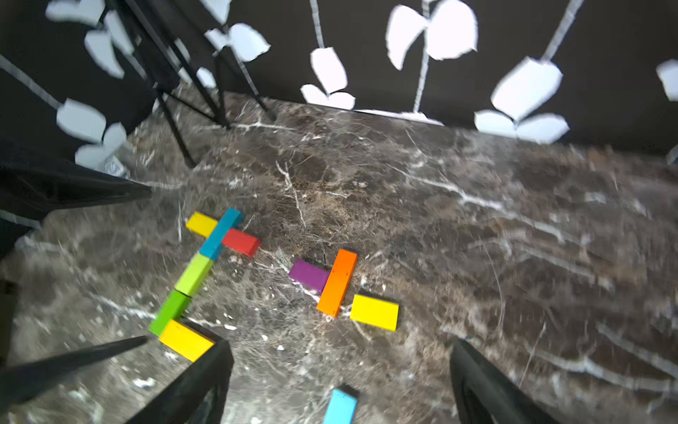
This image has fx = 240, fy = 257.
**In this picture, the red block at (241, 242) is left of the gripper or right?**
left

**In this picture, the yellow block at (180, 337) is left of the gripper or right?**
left

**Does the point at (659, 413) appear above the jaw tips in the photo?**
no

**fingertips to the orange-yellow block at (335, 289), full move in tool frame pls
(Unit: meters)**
left by 0.002, then down by 0.148, then forward by 0.198

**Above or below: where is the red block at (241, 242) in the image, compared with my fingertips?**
above

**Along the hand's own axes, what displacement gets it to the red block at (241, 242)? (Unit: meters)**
left by 0.162, then down by 0.126, then forward by 0.278

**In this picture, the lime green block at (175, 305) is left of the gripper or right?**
left

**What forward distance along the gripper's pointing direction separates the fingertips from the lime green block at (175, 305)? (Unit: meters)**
0.208

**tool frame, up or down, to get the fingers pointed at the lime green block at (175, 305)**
down

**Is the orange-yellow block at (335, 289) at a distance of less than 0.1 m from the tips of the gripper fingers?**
no

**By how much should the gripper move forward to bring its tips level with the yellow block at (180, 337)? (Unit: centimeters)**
17.0

